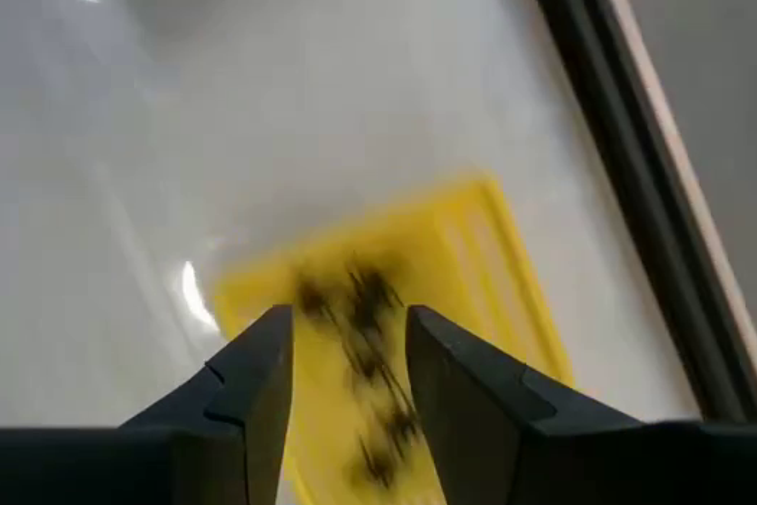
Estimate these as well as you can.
| side shift to align with the yellow basket @ <444, 235> | 0.050 metres to the right. |
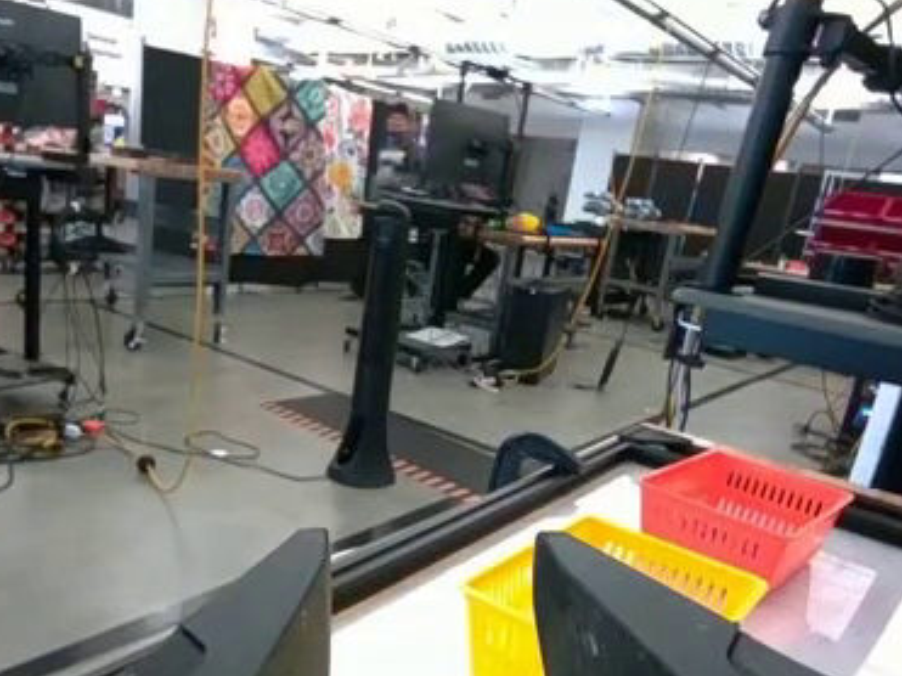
| side shift to align with the yellow basket @ <711, 582> | 0.185 metres to the right. |
